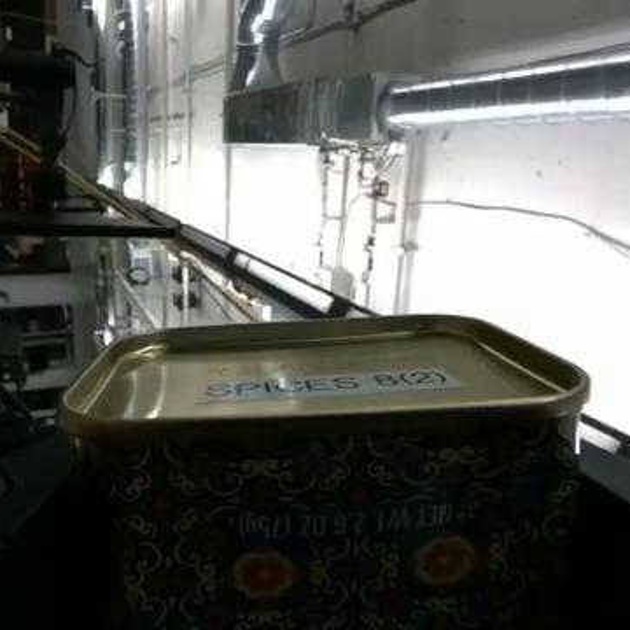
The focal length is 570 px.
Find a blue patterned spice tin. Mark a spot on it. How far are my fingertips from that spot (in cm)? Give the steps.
Where the fingertips would meet: at (307, 419), depth: about 11.0 cm
Blue patterned spice tin: at (333, 457), depth: about 6.8 cm
Forward = object depth - fingertip depth = 6.8 - 11.0 = -4.2 cm
Right of the fingertips: about -0.1 cm
Down from the fingertips: about -0.3 cm
Distance = sqrt(forward^2 + right^2 + down^2) = sqrt((-4.2)^2 + (-0.1)^2 + (-0.3)^2) = 4.2 cm
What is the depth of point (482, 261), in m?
2.577
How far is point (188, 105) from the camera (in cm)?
516.2
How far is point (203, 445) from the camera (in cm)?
6.7
